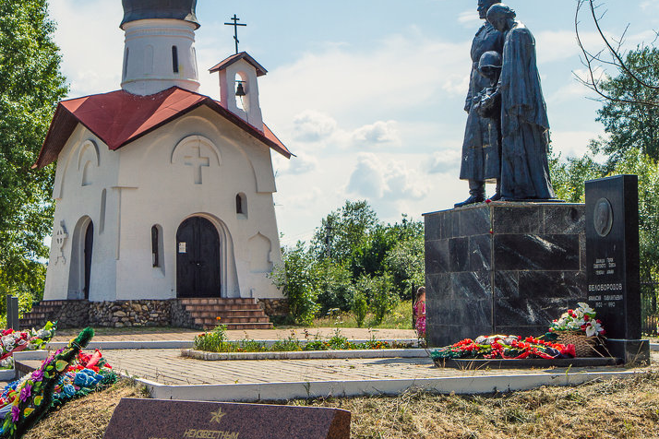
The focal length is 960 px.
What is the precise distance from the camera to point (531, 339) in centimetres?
1065

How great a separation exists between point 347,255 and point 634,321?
48.3 metres

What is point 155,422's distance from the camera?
6695mm

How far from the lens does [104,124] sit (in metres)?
25.8

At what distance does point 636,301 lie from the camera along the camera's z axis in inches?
411

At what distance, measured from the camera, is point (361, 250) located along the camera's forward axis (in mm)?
53399

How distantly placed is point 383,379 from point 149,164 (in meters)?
18.2

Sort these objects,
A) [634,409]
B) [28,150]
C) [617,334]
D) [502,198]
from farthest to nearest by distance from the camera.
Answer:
[28,150] → [502,198] → [617,334] → [634,409]

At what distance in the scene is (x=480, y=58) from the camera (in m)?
13.6

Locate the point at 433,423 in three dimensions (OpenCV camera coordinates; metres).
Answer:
(0.79, 1.57, 7.49)

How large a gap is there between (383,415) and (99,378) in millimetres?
2753

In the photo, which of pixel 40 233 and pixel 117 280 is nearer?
pixel 117 280

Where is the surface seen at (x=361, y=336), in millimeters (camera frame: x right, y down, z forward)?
(577, 2144, 17759)

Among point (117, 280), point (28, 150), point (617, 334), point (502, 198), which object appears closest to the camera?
point (617, 334)

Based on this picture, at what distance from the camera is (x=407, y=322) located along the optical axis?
26805 millimetres

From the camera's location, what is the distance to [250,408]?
21.1 feet

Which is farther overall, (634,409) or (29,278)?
(29,278)

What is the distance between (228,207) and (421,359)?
1525cm

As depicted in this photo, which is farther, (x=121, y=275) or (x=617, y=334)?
(x=121, y=275)

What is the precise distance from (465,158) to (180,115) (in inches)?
518

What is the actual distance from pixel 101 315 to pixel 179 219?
3.31 meters

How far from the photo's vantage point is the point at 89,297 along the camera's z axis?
85.0 ft

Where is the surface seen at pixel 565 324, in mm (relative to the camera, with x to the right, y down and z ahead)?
(2554, 1138, 10671)
